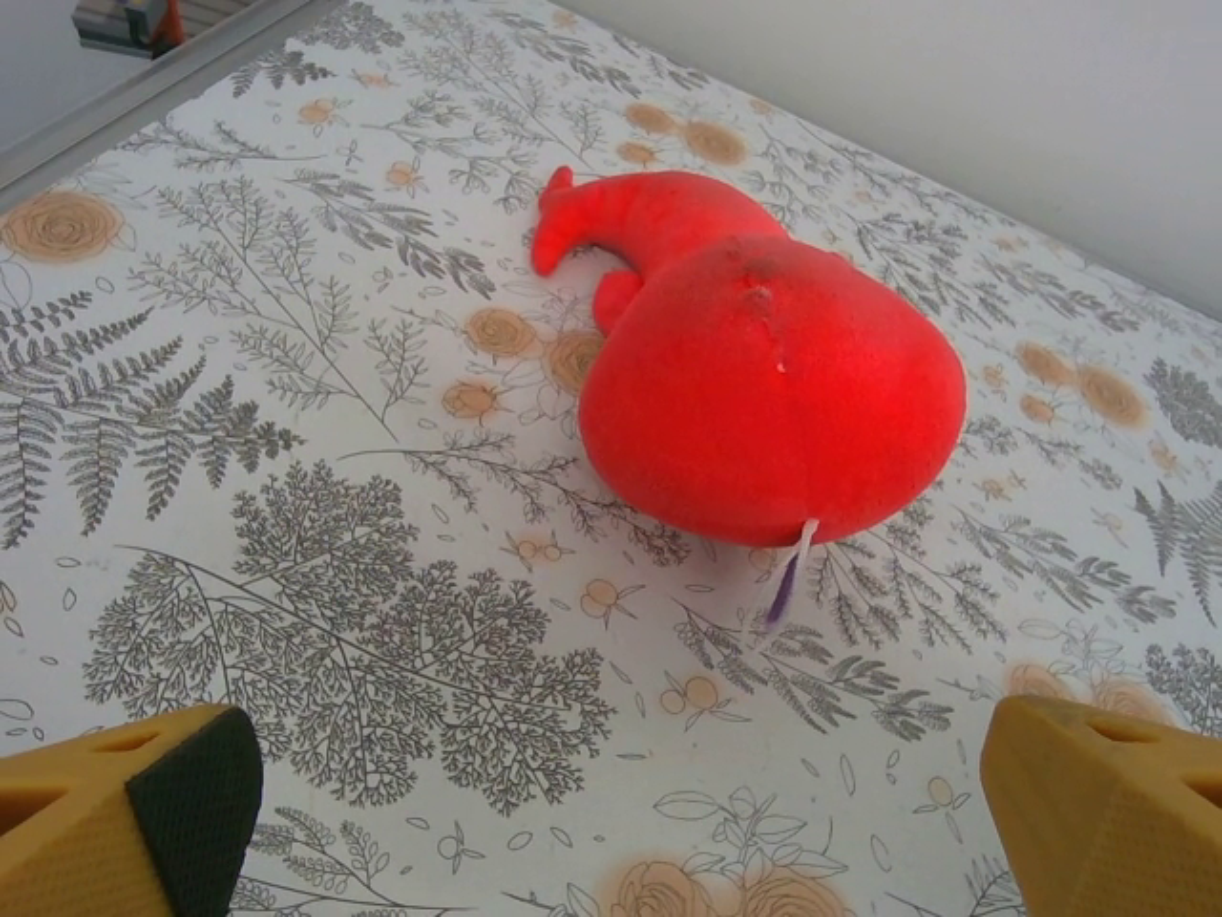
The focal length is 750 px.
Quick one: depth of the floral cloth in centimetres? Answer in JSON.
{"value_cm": 25.8}
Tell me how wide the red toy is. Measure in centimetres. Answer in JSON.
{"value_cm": 10.4}
